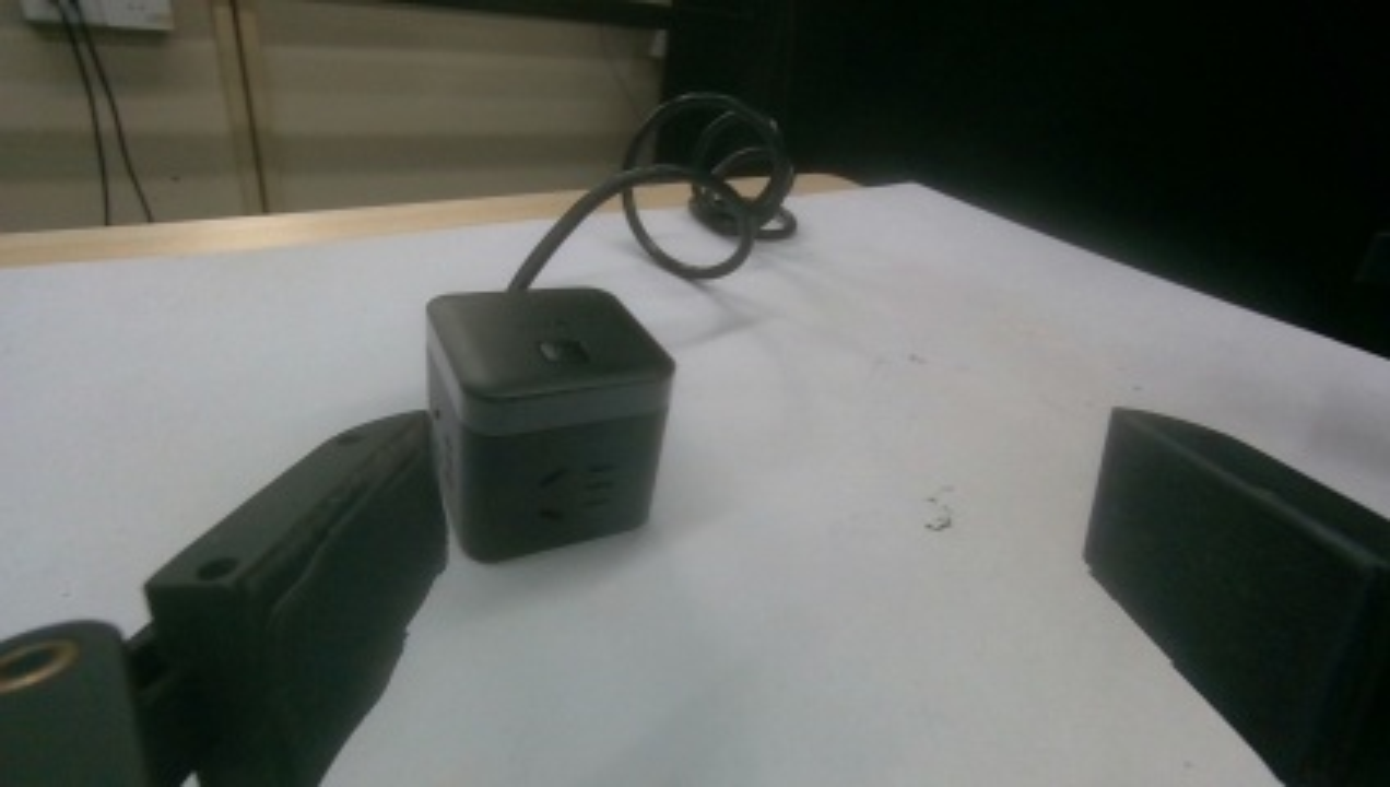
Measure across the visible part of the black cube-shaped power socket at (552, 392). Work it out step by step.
Real size ≈ 7.8 cm
Edge pixels: (547, 289), (560, 545)
Size in the image = sqrt((560 - 547)^2 + (545 - 289)^2) = 256 px
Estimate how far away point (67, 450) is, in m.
0.210
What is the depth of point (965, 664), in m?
0.199
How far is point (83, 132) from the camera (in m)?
1.075
